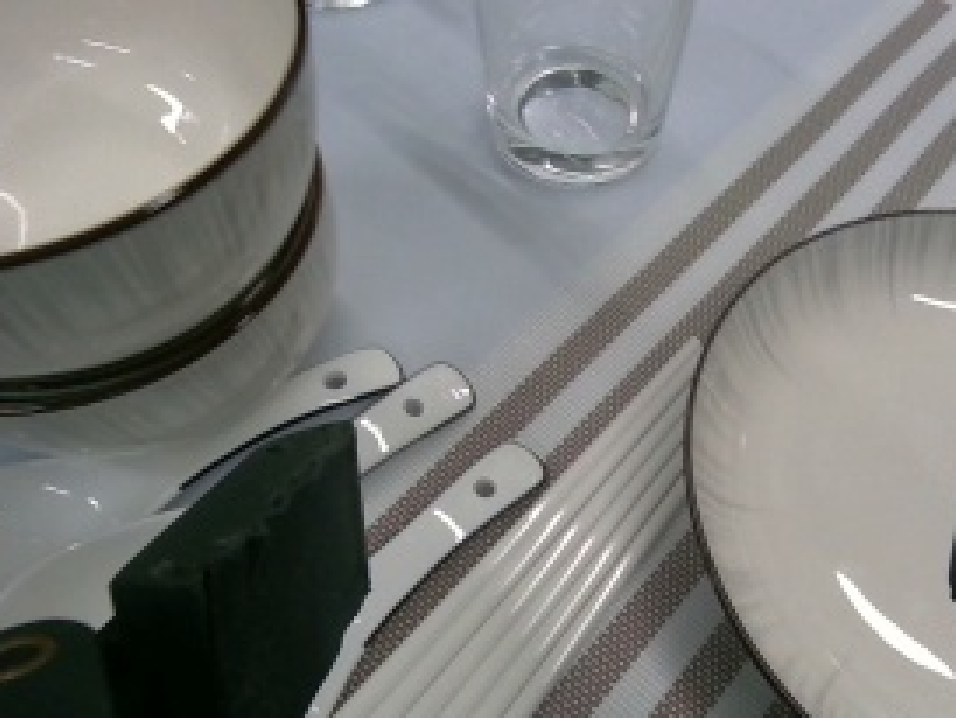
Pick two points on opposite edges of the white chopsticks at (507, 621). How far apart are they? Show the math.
Actual size: about 3.5 cm
Opposite edges: (458, 581), (561, 666)
Apparent size = sqrt((561 - 458)^2 + (666 - 581)^2) = 134 px
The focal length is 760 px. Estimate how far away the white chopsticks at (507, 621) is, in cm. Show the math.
Depth = focal length * actual size / apparent size = 760 * 3.5 / 134 = 19.9 cm
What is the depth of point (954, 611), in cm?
21.0
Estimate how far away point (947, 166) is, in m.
0.290
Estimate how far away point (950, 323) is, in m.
0.248
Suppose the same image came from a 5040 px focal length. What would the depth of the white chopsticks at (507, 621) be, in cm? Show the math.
Depth = focal length * actual size / apparent size = 5040 * 3.5 / 134 = 131.6 cm
